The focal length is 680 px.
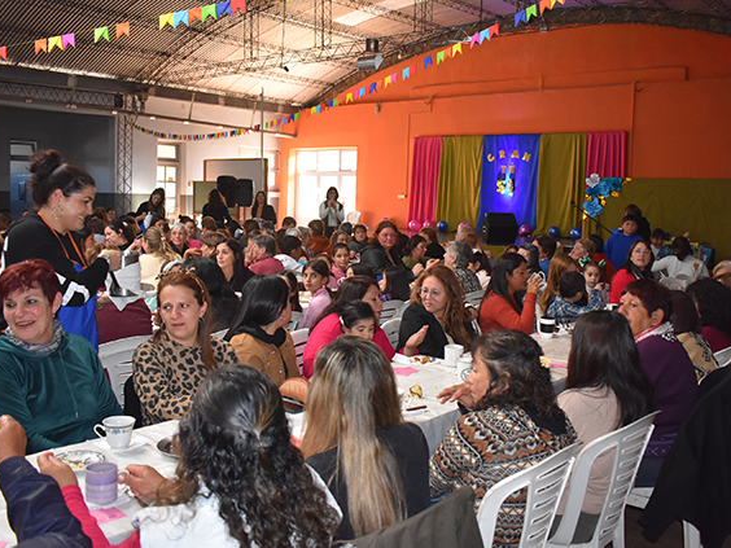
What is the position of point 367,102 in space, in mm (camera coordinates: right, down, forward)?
(44, -4036, 15931)

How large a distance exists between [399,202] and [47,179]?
12778 mm

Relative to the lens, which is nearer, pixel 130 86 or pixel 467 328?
pixel 467 328

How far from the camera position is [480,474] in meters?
2.02

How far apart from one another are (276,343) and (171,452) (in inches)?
44.2

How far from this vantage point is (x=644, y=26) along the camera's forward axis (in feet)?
40.1

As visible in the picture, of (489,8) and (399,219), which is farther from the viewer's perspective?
(399,219)

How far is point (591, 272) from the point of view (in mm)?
5769

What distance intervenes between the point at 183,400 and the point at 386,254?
4.93 meters

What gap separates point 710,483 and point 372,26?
12.9m

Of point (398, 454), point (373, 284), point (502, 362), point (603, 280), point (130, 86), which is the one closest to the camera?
point (398, 454)

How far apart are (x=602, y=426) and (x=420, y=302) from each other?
1745 millimetres

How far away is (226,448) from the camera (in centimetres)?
129

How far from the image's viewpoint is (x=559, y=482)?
2.08 m

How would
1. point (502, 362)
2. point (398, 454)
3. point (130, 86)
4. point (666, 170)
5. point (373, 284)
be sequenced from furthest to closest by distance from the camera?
point (130, 86)
point (666, 170)
point (373, 284)
point (502, 362)
point (398, 454)

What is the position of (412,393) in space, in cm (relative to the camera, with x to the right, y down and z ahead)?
(21, 53, 299)

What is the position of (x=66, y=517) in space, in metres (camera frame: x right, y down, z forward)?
(-0.55, 0.45, 1.23)

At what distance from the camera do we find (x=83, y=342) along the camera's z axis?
2593 millimetres

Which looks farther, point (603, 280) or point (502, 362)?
point (603, 280)

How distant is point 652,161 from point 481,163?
3.31 m

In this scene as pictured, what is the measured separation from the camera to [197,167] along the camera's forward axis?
54.6 ft

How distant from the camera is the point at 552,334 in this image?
14.9 ft

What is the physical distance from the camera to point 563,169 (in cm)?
1301
